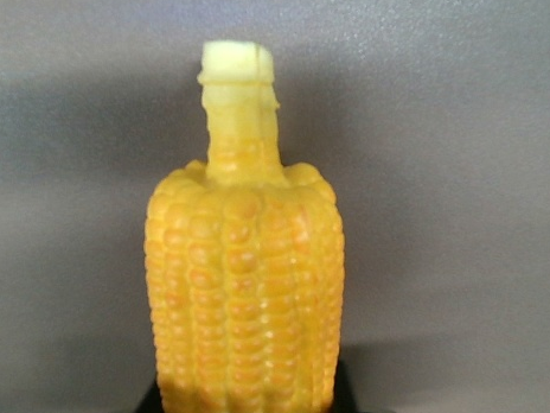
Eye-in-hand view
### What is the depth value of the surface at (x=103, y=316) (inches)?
I'd estimate 5.9 inches.

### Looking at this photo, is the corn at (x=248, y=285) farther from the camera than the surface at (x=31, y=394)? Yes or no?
No.

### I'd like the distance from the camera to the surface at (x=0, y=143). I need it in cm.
Looks like 13.4 centimetres.

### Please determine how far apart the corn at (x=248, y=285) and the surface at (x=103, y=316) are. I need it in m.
It's about 0.070 metres.

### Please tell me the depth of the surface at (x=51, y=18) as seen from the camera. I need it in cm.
Somewhere near 12.4 centimetres.

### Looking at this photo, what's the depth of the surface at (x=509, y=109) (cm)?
Estimated at 12.8 centimetres.

